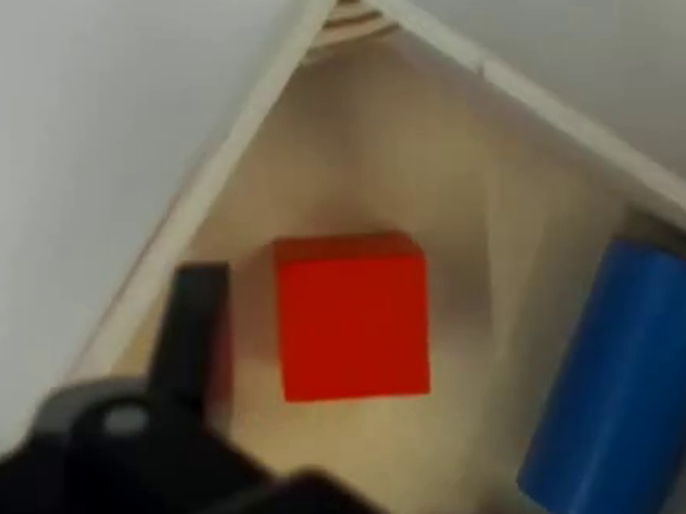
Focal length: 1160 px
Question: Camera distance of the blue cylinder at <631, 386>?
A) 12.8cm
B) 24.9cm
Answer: B) 24.9cm

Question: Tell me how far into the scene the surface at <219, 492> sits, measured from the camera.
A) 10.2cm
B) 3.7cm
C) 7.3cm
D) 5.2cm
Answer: A) 10.2cm

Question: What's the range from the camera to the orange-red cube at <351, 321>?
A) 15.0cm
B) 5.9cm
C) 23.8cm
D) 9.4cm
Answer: C) 23.8cm

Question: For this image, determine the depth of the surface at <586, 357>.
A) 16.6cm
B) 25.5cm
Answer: B) 25.5cm

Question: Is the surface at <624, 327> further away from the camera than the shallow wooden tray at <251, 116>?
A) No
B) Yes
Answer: B) Yes

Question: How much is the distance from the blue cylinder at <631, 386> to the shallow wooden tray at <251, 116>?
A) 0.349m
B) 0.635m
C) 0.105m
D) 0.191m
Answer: C) 0.105m

